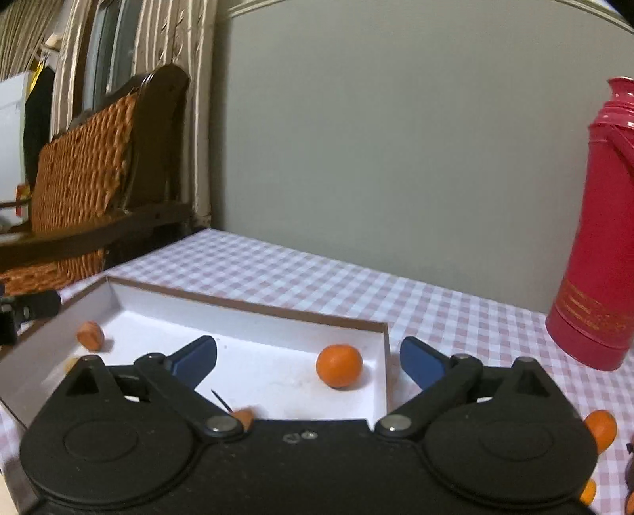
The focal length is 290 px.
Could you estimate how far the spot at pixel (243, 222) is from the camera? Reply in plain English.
The range from the camera to the spot at pixel (243, 222) is 66.4 centimeters.
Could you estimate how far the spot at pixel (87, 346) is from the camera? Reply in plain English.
The range from the camera to the spot at pixel (87, 346) is 22.9 centimeters.
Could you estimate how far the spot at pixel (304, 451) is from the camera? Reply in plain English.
The range from the camera to the spot at pixel (304, 451) is 4.9 centimeters.
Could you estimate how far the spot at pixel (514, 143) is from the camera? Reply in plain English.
The range from the camera to the spot at pixel (514, 143) is 33.5 centimeters.
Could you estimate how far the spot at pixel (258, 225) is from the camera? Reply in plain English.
The range from the camera to the spot at pixel (258, 225) is 64.2 centimeters.
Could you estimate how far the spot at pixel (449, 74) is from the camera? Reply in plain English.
The range from the camera to the spot at pixel (449, 74) is 35.0 centimeters.
